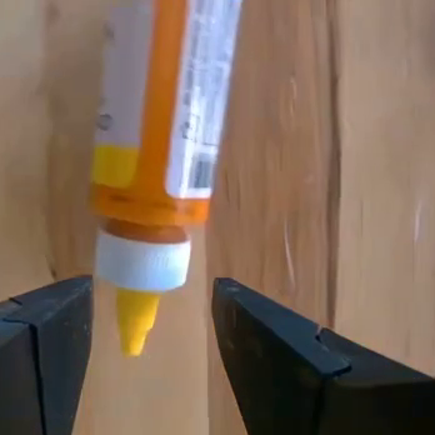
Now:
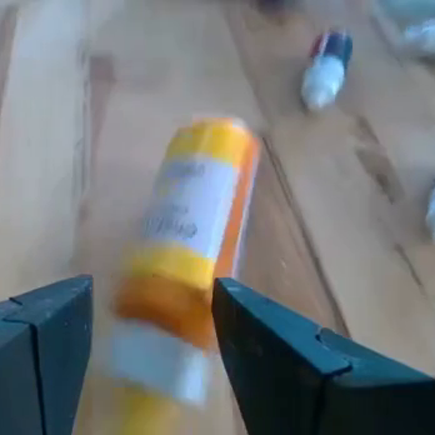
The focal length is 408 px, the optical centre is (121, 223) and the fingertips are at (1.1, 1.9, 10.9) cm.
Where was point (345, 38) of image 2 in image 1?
out of view
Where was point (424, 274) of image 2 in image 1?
out of view
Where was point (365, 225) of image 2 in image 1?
[416, 27]
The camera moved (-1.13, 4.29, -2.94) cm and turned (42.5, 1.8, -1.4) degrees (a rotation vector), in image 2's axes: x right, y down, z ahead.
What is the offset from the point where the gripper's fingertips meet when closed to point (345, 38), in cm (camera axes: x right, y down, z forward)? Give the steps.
In image 1: out of view, so can't triangulate
Depth ≈ 20.2 cm
Right of the camera ≈ 11.2 cm
Down from the camera ≈ -9.3 cm
From the fingertips = (right, down, depth) - fingertips = (11.2, -9.3, 20.2) - (1.1, 1.9, 10.9) = (10.1, -11.2, 9.3) cm
Between the fingers? no
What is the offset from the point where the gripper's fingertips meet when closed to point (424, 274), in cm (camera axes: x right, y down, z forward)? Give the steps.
In image 1: out of view, so can't triangulate
Depth ≈ 15.3 cm
Right of the camera = (x - centre x) * depth / focal length = (424 - 121) * 15.3 / 408 = 11.4 cm
Down from the camera = (y - centre y) * depth / focal length = (274 - 223) * 15.3 / 408 = 1.9 cm
From the fingertips = (right, down, depth) - fingertips = (11.4, 1.9, 15.3) - (1.1, 1.9, 10.9) = (10.3, 0.0, 4.4) cm
Between the fingers? no
